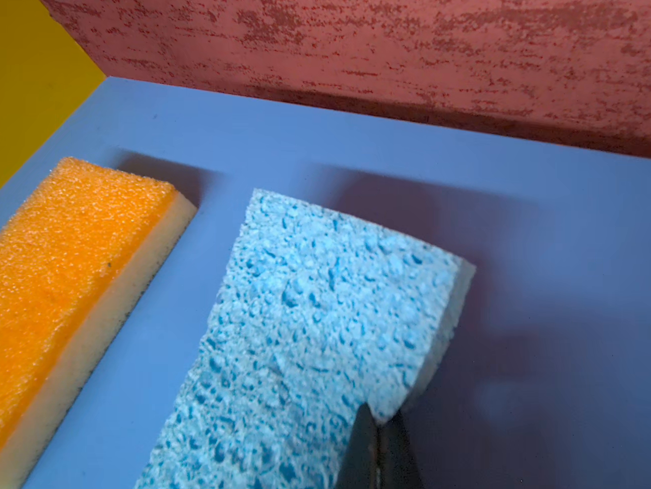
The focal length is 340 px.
Measured from the camera, the closer of the spot at <58, 186> and the spot at <62, 303> is the spot at <62, 303>.
The image puts the spot at <607, 459> at a depth of 9 cm.
The spot at <176, 75> is farther from the camera than the spot at <191, 281> by 29 cm.
The nearer to the camera, of the spot at <511, 478> and the spot at <285, 174>, is the spot at <511, 478>.
